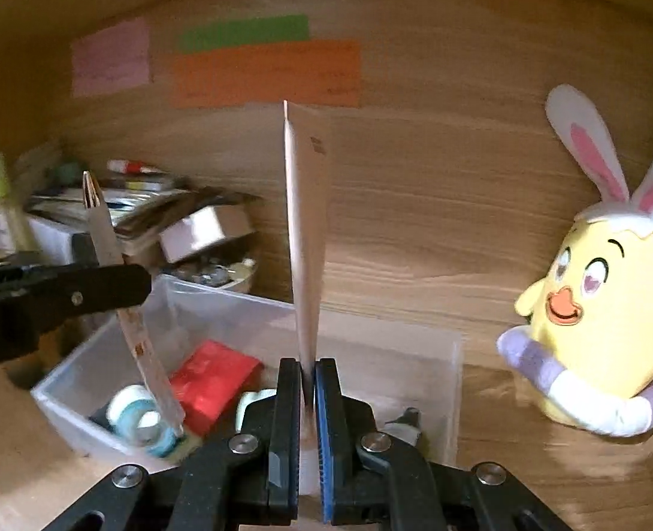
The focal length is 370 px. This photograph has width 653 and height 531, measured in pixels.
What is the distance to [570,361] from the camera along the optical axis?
21.3cm

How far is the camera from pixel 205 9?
300 mm

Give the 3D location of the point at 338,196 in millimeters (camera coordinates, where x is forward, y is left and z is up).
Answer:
(366, -13, 69)

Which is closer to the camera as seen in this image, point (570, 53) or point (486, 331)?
point (570, 53)

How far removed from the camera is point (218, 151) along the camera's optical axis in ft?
1.235

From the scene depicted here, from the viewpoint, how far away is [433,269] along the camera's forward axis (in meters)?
0.373

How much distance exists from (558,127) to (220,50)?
1.076 ft

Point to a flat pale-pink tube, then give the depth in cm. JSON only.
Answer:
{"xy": [305, 223], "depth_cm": 10.6}

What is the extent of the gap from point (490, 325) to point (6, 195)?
53.1 centimetres

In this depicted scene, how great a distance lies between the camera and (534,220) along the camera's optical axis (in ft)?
1.038

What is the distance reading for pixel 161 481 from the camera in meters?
0.063

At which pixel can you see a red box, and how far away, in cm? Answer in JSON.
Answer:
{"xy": [215, 379], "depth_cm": 27.0}

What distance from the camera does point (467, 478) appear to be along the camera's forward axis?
0.220 feet

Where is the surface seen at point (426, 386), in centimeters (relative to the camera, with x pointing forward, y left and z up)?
(27.6, -8.0, -9.5)

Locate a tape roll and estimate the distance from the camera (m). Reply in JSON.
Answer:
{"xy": [141, 415], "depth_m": 0.197}

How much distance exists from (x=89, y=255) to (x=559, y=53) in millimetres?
470

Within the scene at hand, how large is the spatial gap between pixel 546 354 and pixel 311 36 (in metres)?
0.328

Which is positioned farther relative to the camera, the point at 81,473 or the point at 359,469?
the point at 81,473

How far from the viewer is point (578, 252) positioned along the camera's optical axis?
0.771 ft

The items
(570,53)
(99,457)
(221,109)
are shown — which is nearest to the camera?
(99,457)
